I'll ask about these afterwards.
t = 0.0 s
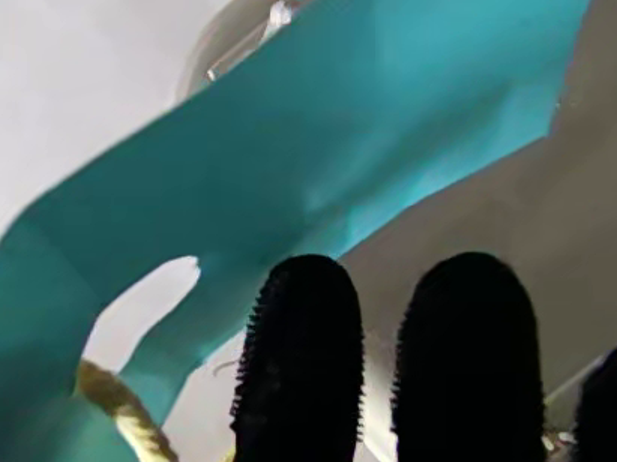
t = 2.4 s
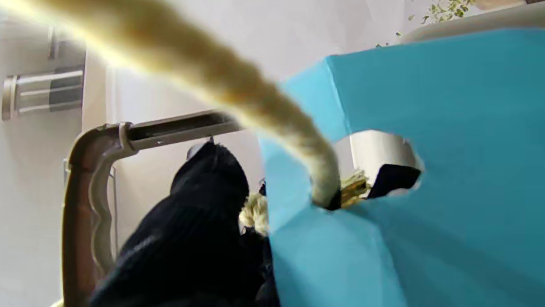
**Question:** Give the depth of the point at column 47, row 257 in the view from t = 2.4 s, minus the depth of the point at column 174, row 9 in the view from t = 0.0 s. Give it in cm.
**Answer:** -10.5 cm.

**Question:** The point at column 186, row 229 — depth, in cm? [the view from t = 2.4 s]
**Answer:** 6.5 cm.

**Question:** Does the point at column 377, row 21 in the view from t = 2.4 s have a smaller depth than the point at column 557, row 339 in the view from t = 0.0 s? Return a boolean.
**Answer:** False

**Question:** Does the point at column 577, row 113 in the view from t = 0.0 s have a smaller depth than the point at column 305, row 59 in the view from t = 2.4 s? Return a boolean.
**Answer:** True

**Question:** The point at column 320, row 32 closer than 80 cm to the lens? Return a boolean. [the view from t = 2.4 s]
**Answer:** True

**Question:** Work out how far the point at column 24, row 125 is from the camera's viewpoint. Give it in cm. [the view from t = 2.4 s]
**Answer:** 42.2 cm.

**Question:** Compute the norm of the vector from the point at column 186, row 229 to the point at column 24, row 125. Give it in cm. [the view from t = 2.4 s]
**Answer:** 45.5 cm.

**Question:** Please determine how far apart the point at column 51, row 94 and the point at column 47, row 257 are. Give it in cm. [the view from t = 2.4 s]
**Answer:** 19.3 cm.

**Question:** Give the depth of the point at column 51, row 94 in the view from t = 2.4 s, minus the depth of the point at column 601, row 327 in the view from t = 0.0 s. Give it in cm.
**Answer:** 26.6 cm.

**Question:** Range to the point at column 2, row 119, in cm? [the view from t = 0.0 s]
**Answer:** 49.1 cm.

